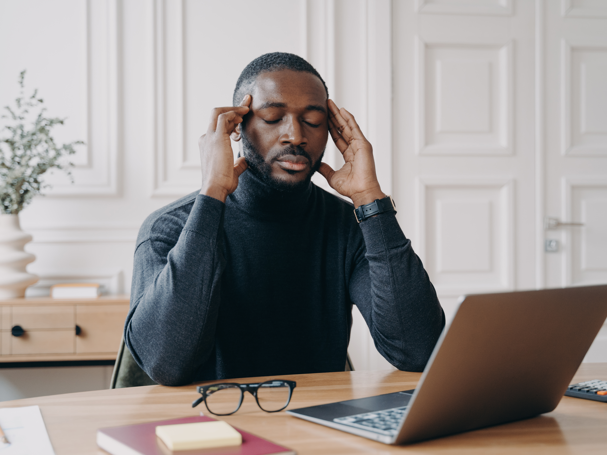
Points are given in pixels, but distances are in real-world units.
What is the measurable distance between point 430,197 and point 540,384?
197 cm

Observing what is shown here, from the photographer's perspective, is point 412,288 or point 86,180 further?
point 86,180

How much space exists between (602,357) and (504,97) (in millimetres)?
1290

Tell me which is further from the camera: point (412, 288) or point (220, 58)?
point (220, 58)

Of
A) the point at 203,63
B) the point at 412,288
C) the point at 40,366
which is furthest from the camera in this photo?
the point at 203,63

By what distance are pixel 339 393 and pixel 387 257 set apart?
0.34m

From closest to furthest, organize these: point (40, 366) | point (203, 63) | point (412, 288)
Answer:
point (412, 288)
point (40, 366)
point (203, 63)

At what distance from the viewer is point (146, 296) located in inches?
40.2

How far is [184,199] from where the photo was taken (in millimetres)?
1305

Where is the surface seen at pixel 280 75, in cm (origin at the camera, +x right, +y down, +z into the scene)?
(-5, -32, 120)

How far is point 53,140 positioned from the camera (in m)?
2.32

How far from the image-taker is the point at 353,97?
253cm

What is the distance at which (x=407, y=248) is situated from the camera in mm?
1104

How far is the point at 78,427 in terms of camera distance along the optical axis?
2.24 feet

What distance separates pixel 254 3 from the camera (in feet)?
8.14

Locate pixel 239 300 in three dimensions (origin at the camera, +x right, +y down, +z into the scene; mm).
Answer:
(-140, 158, 1235)

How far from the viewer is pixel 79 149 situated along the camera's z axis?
2.40 m

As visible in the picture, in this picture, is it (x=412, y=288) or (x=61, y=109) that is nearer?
(x=412, y=288)

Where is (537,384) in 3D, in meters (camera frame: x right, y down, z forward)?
(0.28, 0.19, 0.68)

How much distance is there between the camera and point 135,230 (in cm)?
242

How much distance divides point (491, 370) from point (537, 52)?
240 cm

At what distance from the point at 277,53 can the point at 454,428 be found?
0.94m

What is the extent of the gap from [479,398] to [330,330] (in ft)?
2.24
